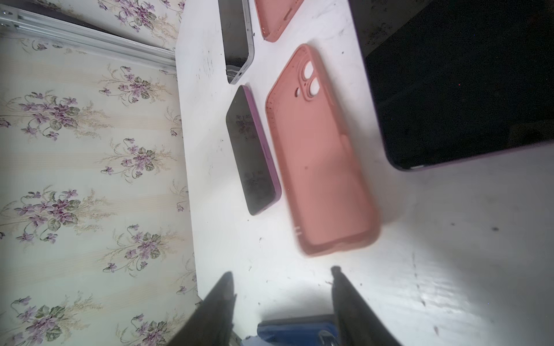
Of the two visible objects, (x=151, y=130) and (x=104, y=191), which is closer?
(x=104, y=191)

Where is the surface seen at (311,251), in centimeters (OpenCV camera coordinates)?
(2.7, 6.6, 17.0)

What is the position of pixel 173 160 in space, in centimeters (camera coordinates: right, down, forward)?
(-34.2, -3.0, 62.0)

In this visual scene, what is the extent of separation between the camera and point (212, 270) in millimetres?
409

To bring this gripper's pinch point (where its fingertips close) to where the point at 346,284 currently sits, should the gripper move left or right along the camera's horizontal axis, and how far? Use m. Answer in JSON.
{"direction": "right", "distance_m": 0.028}

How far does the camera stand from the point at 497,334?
85mm

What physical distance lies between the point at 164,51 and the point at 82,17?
202 mm

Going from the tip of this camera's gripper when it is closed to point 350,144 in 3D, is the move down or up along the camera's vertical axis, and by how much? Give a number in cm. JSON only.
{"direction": "up", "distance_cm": 6.8}

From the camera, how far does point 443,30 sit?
0.293 ft

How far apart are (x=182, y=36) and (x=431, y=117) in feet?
2.121

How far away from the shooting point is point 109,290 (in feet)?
1.543

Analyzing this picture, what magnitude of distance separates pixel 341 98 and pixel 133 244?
24.48 inches

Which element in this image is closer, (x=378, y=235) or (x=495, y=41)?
(x=495, y=41)

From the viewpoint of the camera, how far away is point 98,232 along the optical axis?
0.485 meters

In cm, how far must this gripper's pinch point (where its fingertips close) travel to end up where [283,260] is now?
12.1

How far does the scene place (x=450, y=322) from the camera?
0.321ft

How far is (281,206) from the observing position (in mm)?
208

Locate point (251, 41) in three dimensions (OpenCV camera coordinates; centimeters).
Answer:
(-3.6, -15.0, 23.9)

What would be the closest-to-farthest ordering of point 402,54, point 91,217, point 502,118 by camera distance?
point 502,118
point 402,54
point 91,217

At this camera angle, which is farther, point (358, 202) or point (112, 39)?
point (112, 39)

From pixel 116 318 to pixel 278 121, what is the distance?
1.982 ft

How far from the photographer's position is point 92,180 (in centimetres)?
50.1

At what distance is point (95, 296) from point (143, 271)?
9.6 cm

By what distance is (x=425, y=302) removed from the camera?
0.348 ft

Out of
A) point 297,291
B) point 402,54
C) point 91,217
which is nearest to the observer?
point 402,54

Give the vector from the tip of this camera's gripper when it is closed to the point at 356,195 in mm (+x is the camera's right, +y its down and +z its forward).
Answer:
(53, -35, 40)
